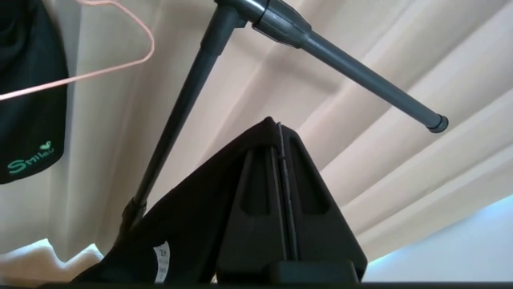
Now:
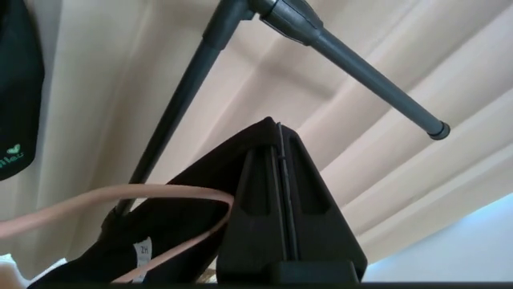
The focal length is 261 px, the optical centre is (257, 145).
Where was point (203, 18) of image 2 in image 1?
[209, 20]
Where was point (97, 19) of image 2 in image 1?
[112, 25]
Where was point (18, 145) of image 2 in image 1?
[49, 142]
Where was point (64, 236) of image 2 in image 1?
[92, 223]
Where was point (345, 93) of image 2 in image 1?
[348, 87]
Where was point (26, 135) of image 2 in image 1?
[55, 132]
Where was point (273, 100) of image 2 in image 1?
[280, 95]
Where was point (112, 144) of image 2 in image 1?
[131, 138]
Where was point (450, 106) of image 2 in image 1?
[461, 96]
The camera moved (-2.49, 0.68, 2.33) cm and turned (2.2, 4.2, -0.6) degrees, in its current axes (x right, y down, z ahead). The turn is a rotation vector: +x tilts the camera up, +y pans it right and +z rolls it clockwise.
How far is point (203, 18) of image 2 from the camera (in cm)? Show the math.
Same point in image 1: (209, 20)
Lens distortion: small
Corrected for the turn = (209, 20) rotated by (-2.2, -4.2, 0.6) degrees = (191, 30)
Parallax in x = 191 - 203 = -12 px
Pixels from centre = 191 - 257 = -66 px
Depth = (focal length × move right - pixels from centre × move ahead) / parallax = (261 × (-2.49) - (-66) × 2.33) / (-12) = (-649.89 - (-153.78)) / (-12) = -496.11 / (-12) = 41.3 cm
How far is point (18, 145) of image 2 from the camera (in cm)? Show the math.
Same point in image 1: (49, 142)
Lens distortion: too large to triangulate
Depth ≈ 49.2 cm
